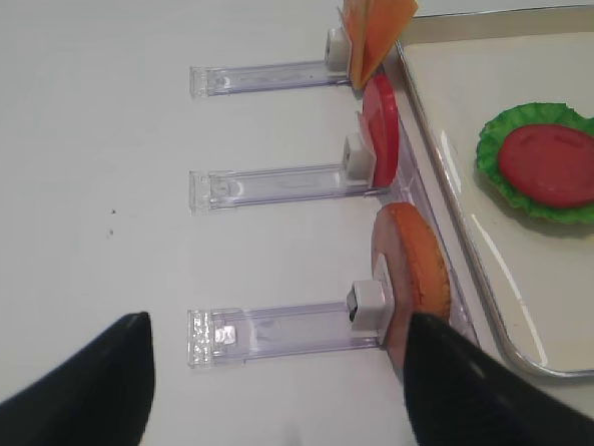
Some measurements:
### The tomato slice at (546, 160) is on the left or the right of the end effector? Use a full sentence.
The lateral correction needed for the tomato slice at (546, 160) is to the right.

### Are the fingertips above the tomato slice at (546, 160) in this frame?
No.

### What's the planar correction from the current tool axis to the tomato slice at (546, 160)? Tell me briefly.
Move 8.1 in to the right and 1.0 in down.

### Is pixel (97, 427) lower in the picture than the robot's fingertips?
Yes.

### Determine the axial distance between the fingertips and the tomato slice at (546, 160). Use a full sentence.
Counting only the direction the gripper points, the tomato slice at (546, 160) is ahead of the jaw tips by 10.1 in.

